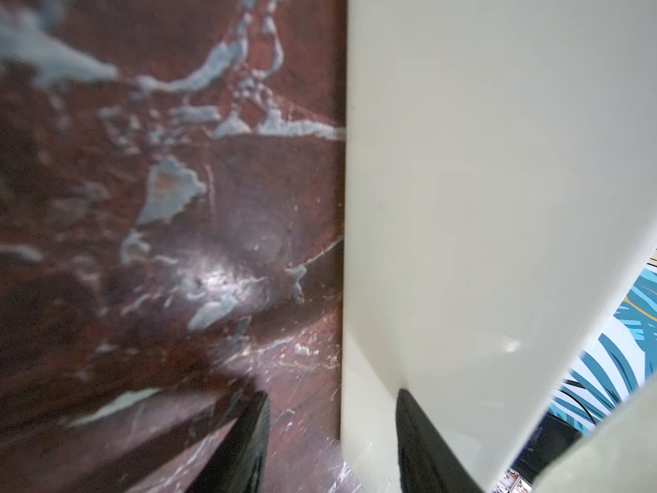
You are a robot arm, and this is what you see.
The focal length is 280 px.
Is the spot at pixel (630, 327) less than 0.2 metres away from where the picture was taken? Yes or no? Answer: No
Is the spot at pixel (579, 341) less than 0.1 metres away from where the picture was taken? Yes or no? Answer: Yes
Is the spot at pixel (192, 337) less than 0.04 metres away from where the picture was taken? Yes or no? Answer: No
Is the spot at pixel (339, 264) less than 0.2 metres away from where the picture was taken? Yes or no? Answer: Yes
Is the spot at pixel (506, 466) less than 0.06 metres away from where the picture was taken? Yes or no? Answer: No
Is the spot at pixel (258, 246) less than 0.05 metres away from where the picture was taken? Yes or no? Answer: No
